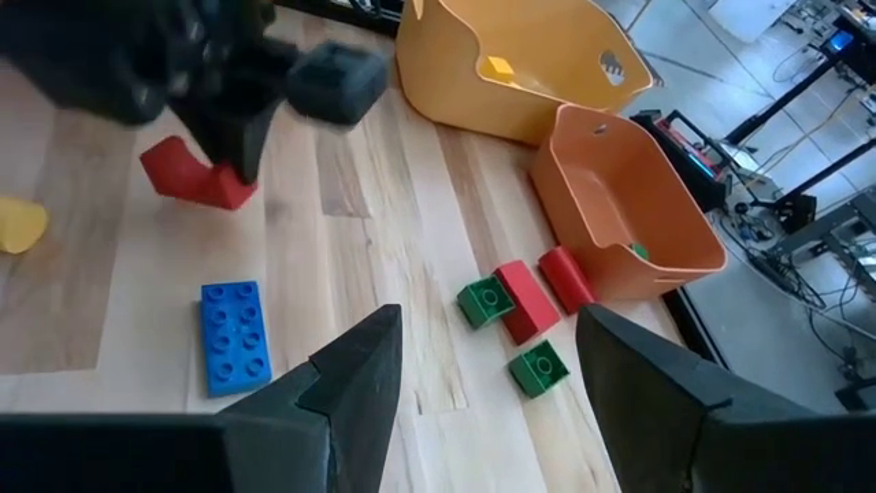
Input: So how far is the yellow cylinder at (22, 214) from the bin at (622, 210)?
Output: They're about 20.8 inches apart.
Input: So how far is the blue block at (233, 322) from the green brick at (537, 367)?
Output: They're about 8.4 inches apart.
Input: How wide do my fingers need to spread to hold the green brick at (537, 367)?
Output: 1.5 inches
